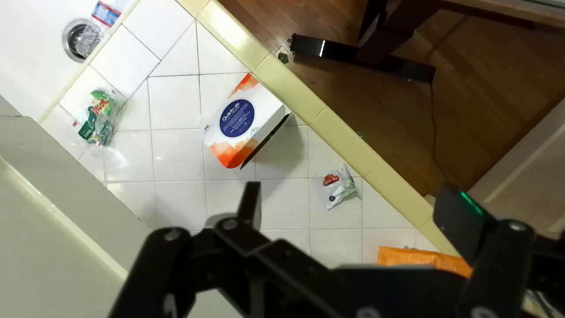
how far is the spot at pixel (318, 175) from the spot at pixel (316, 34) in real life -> 0.97 m.
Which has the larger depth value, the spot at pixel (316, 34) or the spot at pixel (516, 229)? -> The spot at pixel (316, 34).
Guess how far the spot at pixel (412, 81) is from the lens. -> 1.47 m.
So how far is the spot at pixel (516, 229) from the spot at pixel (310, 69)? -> 1.46 m.
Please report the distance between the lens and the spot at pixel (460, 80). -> 1.46 m.
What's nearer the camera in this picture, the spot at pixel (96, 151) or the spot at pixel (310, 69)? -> The spot at pixel (96, 151).
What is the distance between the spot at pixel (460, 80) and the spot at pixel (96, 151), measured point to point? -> 1.46 m.
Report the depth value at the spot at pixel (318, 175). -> 0.66 m.
